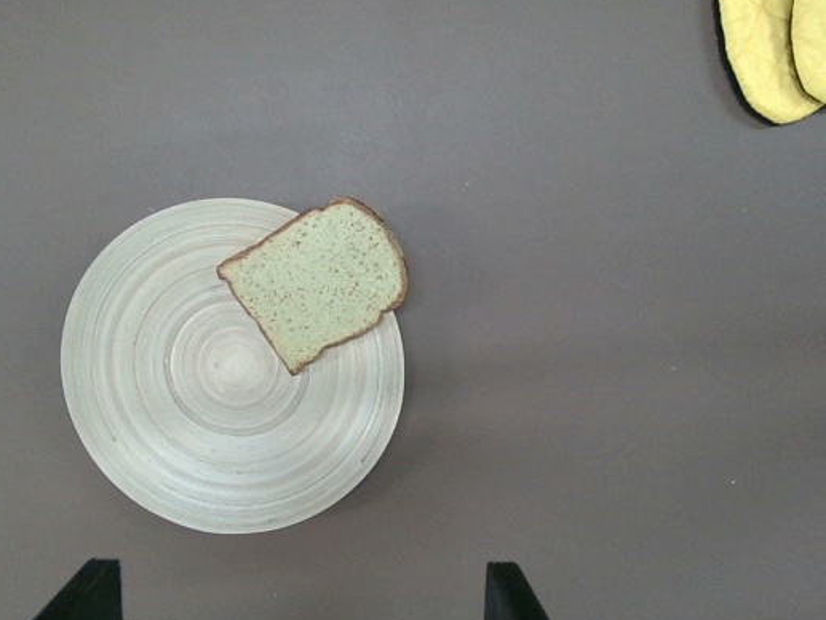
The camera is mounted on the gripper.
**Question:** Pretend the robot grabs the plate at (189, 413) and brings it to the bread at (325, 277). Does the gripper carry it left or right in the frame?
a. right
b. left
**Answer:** a

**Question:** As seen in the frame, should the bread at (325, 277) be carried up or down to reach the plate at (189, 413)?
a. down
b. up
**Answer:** a

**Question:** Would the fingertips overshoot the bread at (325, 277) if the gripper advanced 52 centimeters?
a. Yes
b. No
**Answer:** a

